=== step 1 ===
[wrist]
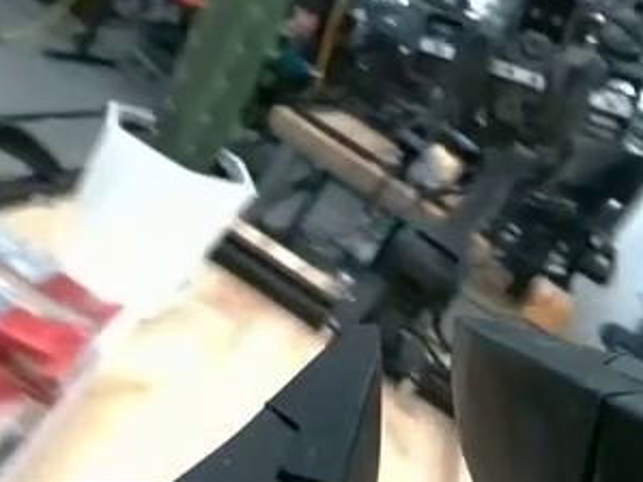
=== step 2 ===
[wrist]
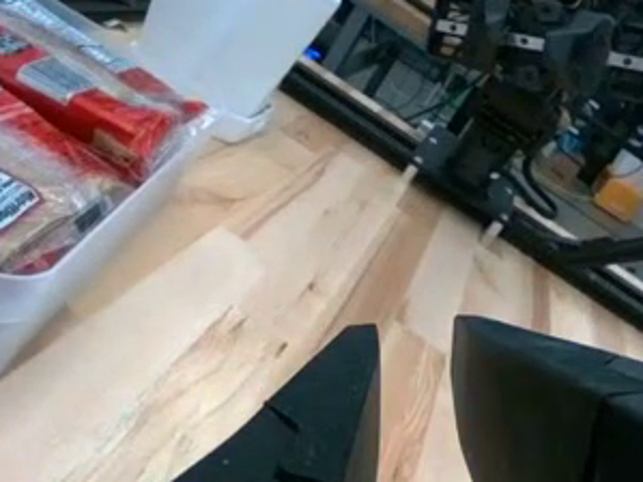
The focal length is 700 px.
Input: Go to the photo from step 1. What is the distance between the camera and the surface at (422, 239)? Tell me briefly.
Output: About 0.838 metres from the camera.
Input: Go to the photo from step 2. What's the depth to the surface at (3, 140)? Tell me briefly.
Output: It's 0.281 metres away.
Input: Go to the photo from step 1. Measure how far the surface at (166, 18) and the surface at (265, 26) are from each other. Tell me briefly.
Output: Around 3.101 metres, point to point.
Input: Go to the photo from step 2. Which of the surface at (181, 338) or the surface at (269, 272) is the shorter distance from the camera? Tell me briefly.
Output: That's the surface at (181, 338).
